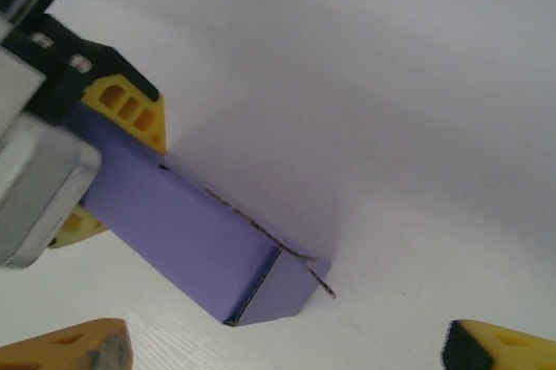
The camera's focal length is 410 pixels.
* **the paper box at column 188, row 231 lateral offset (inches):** left: 1.5
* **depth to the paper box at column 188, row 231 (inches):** 6.2
